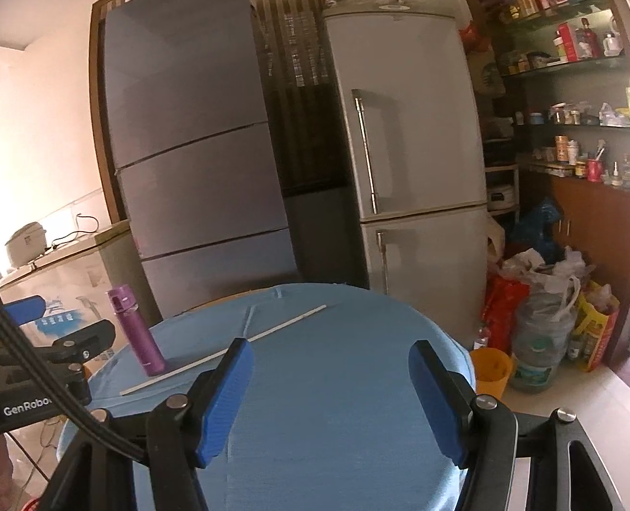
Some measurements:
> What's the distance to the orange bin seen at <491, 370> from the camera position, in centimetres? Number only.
93.7
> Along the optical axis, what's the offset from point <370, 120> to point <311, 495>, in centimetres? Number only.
-57.5
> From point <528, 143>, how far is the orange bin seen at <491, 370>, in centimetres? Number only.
126.4
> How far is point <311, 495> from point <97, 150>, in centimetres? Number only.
201.9
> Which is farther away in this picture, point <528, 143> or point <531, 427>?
point <528, 143>
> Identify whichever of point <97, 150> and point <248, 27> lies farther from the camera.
point <97, 150>
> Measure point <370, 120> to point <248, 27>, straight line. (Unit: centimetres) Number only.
51.6
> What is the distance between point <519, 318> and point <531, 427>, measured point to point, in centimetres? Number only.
117.0
